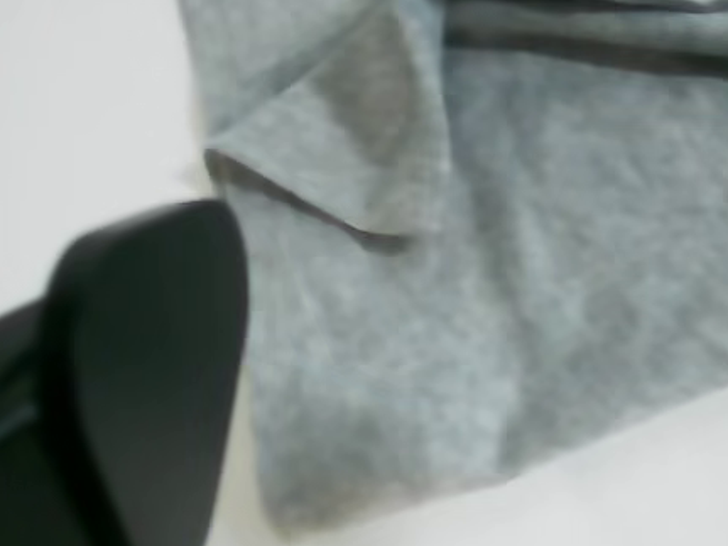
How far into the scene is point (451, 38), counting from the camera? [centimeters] 27.6 centimeters.
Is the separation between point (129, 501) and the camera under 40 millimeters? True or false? False.
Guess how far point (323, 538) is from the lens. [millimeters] 233 millimeters.
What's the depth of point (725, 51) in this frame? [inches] 9.2 inches.
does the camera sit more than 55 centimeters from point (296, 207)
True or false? False.
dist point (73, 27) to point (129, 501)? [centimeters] 30.7 centimeters.
